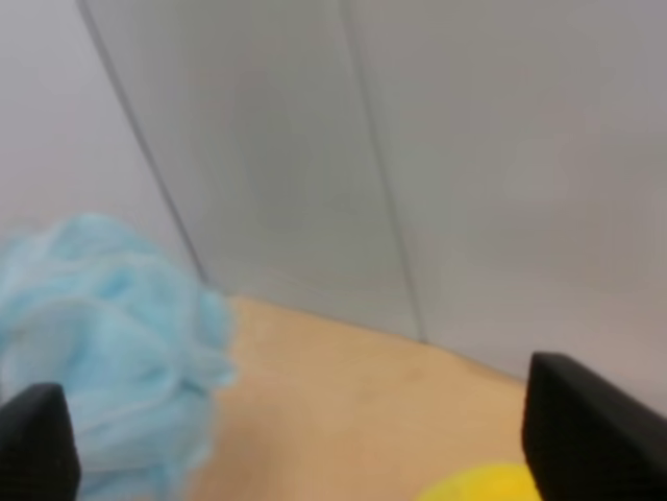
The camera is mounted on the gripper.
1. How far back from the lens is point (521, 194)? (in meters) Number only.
0.524
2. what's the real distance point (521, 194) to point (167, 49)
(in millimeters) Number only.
438
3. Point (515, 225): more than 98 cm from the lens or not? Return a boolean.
False
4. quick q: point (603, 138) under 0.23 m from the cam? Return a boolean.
False
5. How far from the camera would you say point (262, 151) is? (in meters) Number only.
0.719
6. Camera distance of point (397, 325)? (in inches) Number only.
29.7
